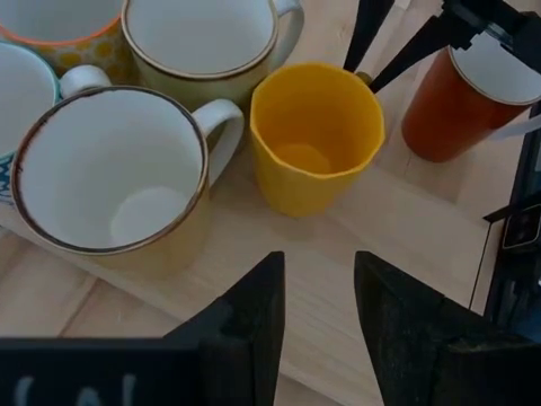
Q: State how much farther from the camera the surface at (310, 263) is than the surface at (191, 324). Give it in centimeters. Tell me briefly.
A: 23.8cm more distance.
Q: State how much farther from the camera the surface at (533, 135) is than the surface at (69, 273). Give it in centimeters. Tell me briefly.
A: 10.7cm more distance.
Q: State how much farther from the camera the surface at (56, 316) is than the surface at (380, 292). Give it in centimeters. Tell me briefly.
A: 22.7cm more distance.
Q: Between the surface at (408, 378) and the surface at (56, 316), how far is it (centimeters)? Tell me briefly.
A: Around 31.9cm.
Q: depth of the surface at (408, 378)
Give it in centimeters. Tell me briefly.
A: Maybe 6.9cm.
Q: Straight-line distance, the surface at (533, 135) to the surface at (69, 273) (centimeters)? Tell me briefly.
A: They're about 52.8cm apart.
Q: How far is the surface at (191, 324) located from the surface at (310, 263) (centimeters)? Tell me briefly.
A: They're about 24.4cm apart.
